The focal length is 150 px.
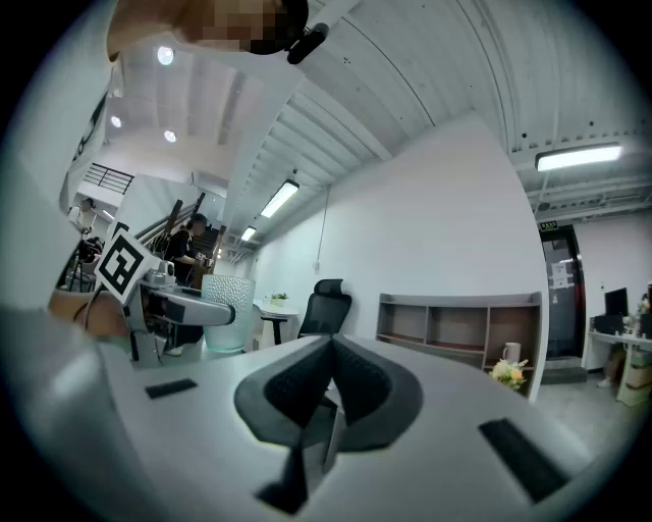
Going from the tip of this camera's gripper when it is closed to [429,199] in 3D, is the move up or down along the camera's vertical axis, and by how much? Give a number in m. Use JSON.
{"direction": "up", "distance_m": 0.499}

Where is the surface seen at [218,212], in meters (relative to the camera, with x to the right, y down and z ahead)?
(-3.773, -1.596, 4.473)

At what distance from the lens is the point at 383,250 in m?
1.206

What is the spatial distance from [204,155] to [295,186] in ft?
10.289

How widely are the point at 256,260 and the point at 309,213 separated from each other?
126.28 inches

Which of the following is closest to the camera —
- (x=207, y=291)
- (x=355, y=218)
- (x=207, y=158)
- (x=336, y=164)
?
(x=207, y=291)

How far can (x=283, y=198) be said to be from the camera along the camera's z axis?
2.080 m

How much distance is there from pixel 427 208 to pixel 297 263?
72.29 inches

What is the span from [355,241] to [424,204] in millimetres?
703

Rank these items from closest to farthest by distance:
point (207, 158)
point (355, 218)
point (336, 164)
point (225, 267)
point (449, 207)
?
point (449, 207), point (355, 218), point (336, 164), point (207, 158), point (225, 267)

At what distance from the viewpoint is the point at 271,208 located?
239.4 centimetres

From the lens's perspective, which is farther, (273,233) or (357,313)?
(273,233)

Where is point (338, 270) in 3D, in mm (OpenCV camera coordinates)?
(96, 115, 1557)

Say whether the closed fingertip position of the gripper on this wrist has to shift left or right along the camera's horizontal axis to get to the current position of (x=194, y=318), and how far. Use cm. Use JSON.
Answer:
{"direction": "left", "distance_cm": 13.8}

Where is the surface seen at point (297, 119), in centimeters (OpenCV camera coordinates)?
(-33.0, -147.3, 128.0)

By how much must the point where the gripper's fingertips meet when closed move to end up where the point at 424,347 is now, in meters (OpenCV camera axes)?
(0.524, 0.425, 0.589)

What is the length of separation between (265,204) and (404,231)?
281.5 cm

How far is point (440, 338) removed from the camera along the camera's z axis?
70.6cm

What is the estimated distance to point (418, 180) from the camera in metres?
1.087

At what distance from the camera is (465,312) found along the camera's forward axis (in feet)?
2.141

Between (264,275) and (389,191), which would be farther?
(264,275)

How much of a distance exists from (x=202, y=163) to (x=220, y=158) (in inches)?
28.68

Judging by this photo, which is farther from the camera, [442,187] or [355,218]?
[355,218]

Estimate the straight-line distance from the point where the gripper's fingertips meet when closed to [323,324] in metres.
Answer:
1.278

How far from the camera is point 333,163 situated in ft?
6.004

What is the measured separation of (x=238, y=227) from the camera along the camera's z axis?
4.255 meters

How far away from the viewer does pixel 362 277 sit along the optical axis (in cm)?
129.8
